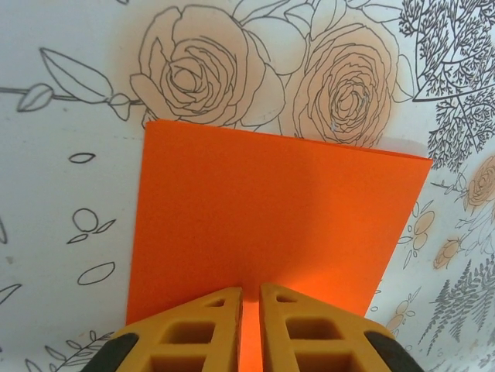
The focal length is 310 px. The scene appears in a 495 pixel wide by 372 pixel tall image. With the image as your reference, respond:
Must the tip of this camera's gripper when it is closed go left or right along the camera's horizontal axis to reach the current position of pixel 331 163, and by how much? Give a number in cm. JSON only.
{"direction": "right", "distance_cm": 2.3}

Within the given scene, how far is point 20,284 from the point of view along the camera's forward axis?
0.062 meters

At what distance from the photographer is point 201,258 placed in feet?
0.261

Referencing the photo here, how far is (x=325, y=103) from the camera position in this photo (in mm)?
80

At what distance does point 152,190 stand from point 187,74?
26 millimetres

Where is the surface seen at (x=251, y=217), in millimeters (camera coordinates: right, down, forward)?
(2, 9, 81)

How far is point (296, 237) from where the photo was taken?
0.091 meters

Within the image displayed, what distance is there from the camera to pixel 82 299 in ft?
0.228

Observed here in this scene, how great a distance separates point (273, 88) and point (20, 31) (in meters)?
0.049

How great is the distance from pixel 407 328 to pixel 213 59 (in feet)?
0.588

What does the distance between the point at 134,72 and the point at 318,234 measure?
0.069m

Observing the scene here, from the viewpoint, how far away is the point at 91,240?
65 mm

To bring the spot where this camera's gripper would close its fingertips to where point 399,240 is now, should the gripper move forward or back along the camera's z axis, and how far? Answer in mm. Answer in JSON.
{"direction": "forward", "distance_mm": 33}

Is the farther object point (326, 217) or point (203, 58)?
point (326, 217)

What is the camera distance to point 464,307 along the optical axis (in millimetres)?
200

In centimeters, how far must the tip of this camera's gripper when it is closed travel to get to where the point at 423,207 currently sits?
8.3

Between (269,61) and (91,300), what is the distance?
69 mm

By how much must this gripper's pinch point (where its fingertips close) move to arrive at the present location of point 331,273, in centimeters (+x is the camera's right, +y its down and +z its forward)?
(2.8, -0.4, 1.3)

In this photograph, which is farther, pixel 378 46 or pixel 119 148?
pixel 378 46

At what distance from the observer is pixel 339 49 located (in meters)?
0.075

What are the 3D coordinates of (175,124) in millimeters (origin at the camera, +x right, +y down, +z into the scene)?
(-14, -13, 64)

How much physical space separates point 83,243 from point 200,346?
33 millimetres

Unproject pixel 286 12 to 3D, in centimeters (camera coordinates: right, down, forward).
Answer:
(0.9, -3.8, 6.5)

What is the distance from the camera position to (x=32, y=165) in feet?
0.180
